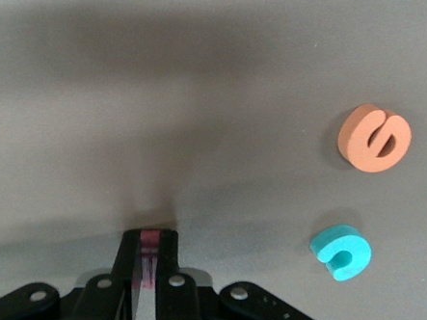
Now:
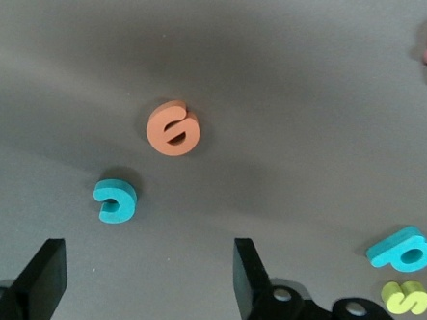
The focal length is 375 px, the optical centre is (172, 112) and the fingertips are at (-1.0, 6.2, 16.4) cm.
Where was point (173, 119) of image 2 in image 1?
[374, 127]
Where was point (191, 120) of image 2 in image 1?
[394, 117]
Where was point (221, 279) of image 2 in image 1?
out of view
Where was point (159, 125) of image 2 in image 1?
[361, 143]
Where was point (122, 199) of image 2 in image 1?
[352, 245]
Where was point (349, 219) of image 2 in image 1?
out of view
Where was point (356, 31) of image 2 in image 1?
out of view
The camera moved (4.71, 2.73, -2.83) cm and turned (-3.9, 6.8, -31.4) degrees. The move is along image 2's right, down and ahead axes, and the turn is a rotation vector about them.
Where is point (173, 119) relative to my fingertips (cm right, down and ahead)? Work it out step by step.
In image 1: (374, 127)
Lens distortion: small
With the camera's turn undone = (374, 127) rotated by (3.9, -6.8, 31.4) degrees = (292, 188)
Shift in x = 292 - 173 = 119 px
Pixels from centre = 292 - 172 = 120 px
Depth = (focal length * move right - pixels from centre * move ahead) / shift = (375 * 4.71 - 120 * (-2.83)) / 119 = (1766.25 - (-339.6)) / 119 = 2105.85 / 119 = 17.7 cm
Right of the camera = (x - centre x) * depth / focal length = (173 - 172) * 17.7 / 375 = 0.0 cm
Down from the camera = (y - centre y) * depth / focal length = (119 - 112) * 17.7 / 375 = 0.3 cm
From the fingertips = (right, down, depth) - fingertips = (0.0, 0.3, 17.7) - (-1.0, 6.2, 16.4) = (1.0, -5.9, 1.3) cm
Is that point where the fingertips would close? no
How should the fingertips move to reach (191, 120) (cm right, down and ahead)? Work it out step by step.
In image 1: (394, 117)
Lens distortion: small
With the camera's turn undone = (394, 117) rotated by (3.9, -6.8, 31.4) degrees = (312, 189)
Shift in x = 312 - 191 = 121 px
Pixels from centre = 312 - 172 = 140 px
Depth = (focal length * move right - pixels from centre * move ahead) / shift = (375 * 4.71 - 140 * (-2.83)) / 121 = (1766.25 - (-396.2)) / 121 = 2162.45 / 121 = 17.9 cm
Right of the camera = (x - centre x) * depth / focal length = (191 - 172) * 17.9 / 375 = 0.9 cm
Down from the camera = (y - centre y) * depth / focal length = (120 - 112) * 17.9 / 375 = 0.4 cm
From the fingertips = (right, down, depth) - fingertips = (0.9, 0.4, 17.9) - (-1.0, 6.2, 16.4) = (1.9, -5.8, 1.5) cm
Is that point where the fingertips would close? no
